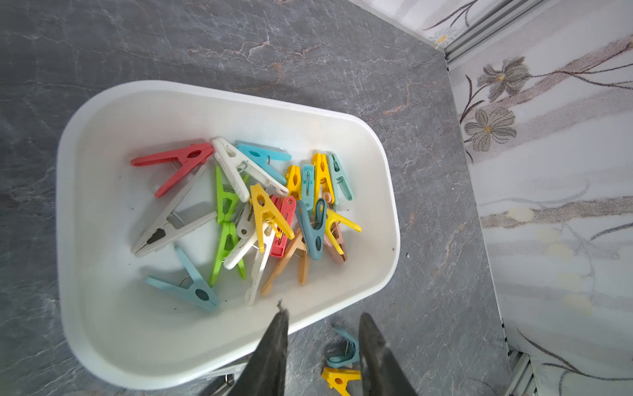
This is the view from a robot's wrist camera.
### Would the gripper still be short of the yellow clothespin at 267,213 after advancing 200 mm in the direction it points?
no

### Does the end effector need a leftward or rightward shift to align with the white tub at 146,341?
left

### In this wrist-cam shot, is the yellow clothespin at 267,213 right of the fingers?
no

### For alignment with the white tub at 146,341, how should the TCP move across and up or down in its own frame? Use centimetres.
10.9 left, 5.0 down

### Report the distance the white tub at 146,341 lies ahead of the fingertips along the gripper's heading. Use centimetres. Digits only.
2.2

